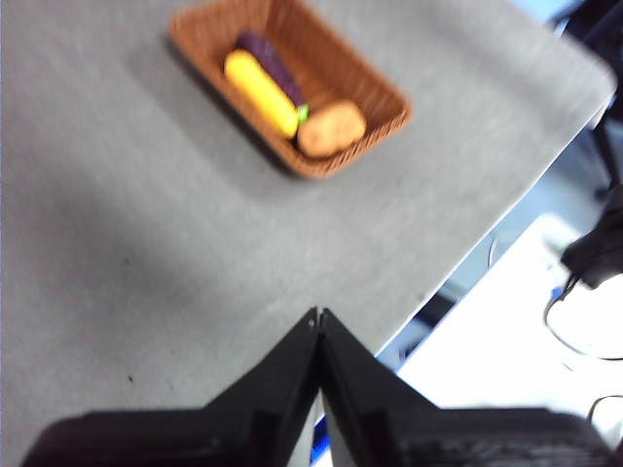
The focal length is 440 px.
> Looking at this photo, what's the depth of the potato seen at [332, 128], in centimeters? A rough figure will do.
About 53 cm.
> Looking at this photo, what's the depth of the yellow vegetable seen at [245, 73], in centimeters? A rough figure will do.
About 53 cm.
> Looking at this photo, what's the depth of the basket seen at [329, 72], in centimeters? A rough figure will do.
About 61 cm.
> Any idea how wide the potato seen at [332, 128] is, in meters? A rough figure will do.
About 0.05 m.
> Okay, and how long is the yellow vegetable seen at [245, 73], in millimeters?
About 127 mm.
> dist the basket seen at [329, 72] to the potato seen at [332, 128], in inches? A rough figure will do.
About 5 in.
